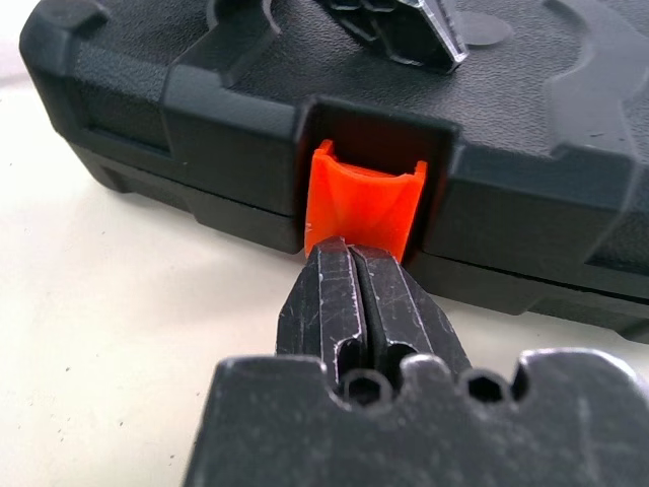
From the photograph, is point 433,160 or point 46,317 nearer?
point 433,160

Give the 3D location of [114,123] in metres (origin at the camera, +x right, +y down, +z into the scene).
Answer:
(-0.060, -0.033, 0.114)

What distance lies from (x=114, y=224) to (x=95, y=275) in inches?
0.88

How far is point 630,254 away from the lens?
0.091 m

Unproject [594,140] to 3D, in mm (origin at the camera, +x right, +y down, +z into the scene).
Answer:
(59, -21, 85)

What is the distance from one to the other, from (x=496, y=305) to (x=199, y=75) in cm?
10.3

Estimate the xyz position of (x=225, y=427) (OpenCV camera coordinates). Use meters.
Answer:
(-0.010, 0.020, 0.042)

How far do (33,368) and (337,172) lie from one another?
10.6 cm

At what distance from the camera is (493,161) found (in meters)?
0.085

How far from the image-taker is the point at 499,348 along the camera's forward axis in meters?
0.116

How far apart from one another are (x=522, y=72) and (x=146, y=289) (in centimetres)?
12.9

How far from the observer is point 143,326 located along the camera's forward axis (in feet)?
0.409

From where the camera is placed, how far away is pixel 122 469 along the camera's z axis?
3.98 inches

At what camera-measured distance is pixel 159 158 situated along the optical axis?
0.377 ft

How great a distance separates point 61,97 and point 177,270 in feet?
0.202

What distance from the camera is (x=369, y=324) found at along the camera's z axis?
65 mm

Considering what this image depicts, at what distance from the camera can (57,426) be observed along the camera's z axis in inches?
4.18

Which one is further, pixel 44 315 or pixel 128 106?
pixel 44 315

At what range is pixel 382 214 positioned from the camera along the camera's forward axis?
9.3cm

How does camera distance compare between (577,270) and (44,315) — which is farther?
(44,315)
